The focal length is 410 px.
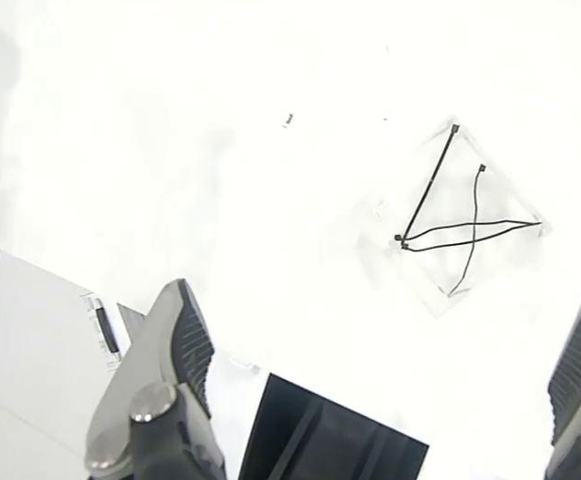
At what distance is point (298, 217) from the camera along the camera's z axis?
1.094 ft

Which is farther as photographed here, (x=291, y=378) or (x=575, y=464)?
(x=291, y=378)

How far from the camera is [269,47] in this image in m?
0.325

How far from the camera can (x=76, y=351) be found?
1.562m

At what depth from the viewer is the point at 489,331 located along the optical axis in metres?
0.271

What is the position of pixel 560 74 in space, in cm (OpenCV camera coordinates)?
(17.2, -10.7, 22.7)

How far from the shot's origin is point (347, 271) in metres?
0.320

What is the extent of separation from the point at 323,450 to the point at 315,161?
23.05 inches

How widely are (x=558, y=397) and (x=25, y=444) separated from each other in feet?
6.865

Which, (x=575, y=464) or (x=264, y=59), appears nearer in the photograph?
(x=575, y=464)

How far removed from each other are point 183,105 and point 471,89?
23.6cm

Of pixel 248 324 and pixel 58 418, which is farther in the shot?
pixel 58 418

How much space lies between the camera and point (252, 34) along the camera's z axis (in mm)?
331

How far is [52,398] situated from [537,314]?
5.850ft

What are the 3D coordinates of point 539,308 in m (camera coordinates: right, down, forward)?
(0.175, 0.048, 0.251)

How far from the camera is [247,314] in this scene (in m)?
0.372

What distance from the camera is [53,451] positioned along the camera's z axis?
1.706 m

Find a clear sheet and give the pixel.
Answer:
(446, 302)
